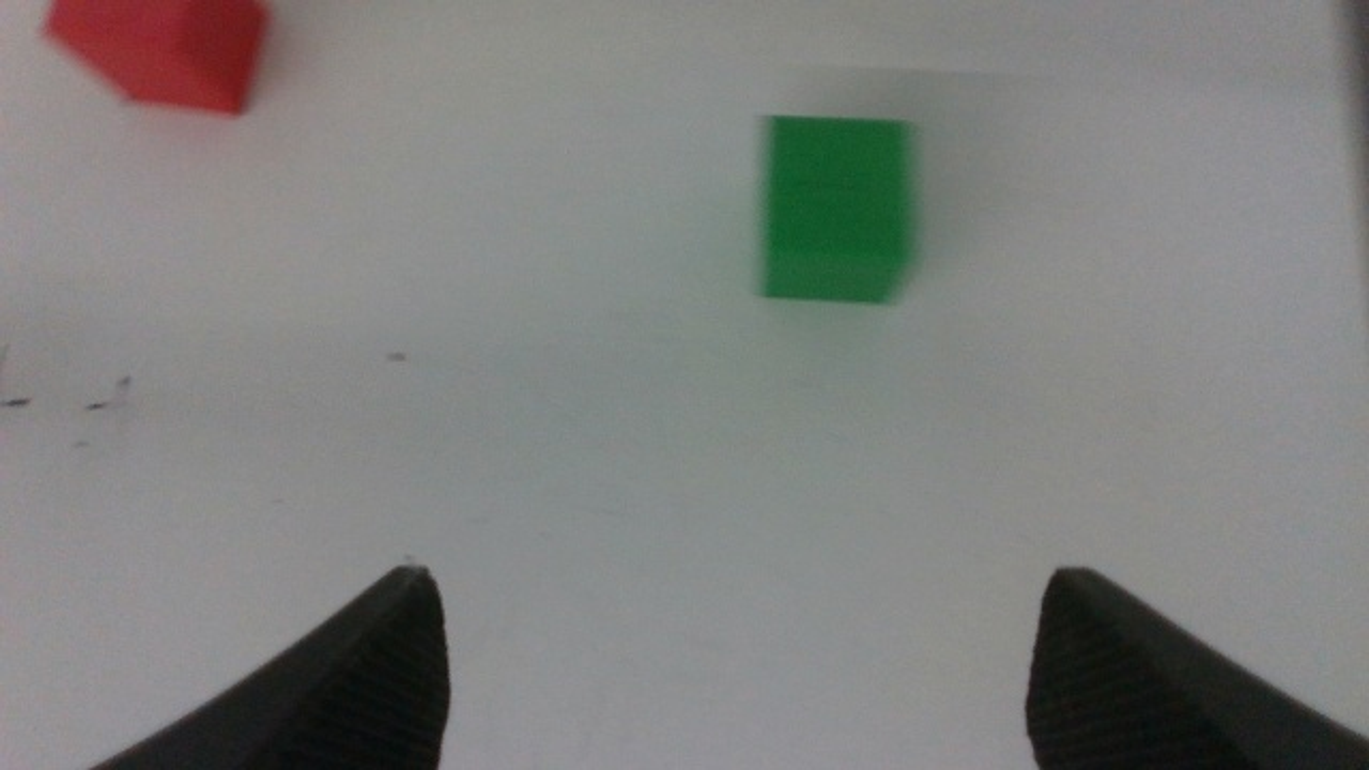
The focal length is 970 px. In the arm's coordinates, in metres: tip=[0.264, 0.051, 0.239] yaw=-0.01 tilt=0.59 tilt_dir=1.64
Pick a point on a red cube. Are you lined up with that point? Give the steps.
Red cube: at (174, 50)
Spot straight below the gripper: (737, 622)
Offset right in the picture ≈ -0.201 m
Offset up in the picture ≈ 0.197 m
Picture right, in the arm's axes = (cos(yaw), sin(yaw)) = (cos(-0.01), sin(-0.01)) = (1.000, -0.010)
Picture up, in the arm's axes = (-sin(yaw), cos(yaw)) = (0.010, 1.000)
Move = offset right × picture right + offset up × picture up = -0.201 × (1.000, -0.010) + 0.197 × (0.010, 1.000) = (-0.199, 0.199) m
New position = tip + move = (0.264, 0.051) + (-0.199, 0.199) = (0.065, 0.250) m
Distance to move = √((-0.199)² + 0.199²) = 0.281 m
Lined up (within 0.02 m)? 0.281 ≥ 0.02, so no
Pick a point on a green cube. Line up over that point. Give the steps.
Green cube: at (839, 195)
Spot straight below the gripper: (737, 622)
Offset right in the picture ≈ 0.034 m
Offset up in the picture ≈ 0.140 m
Picture right, in the arm's axes = (cos(yaw), sin(yaw)) = (cos(-0.01), sin(-0.01)) = (1.000, -0.010)
Picture up, in the arm's axes = (-sin(yaw), cos(yaw)) = (0.010, 1.000)
Move = offset right × picture right + offset up × picture up = 0.034 × (1.000, -0.010) + 0.140 × (0.010, 1.000) = (0.035, 0.140) m
New position = tip + move = (0.264, 0.051) + (0.035, 0.140) = (0.299, 0.191) m
Distance to move = √(0.035² + 0.140²) = 0.144 m
Lined up already (within 0.02 m)? 0.144 ≥ 0.02, so no
